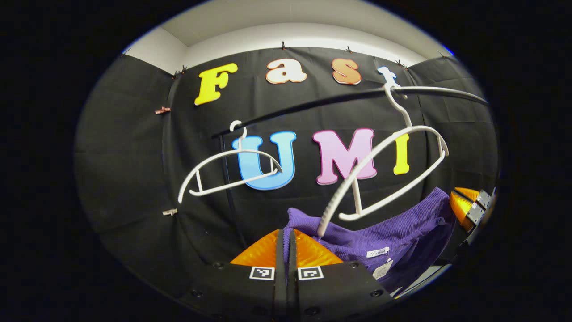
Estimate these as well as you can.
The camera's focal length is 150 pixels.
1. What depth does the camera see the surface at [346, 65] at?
0.659 m
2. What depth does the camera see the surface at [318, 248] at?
0.094 m
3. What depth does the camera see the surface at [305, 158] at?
0.679 m
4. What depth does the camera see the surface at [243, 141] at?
0.671 m
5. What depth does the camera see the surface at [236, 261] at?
0.071 m
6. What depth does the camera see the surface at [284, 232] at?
0.124 m
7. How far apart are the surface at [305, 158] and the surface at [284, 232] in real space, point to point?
0.572 m
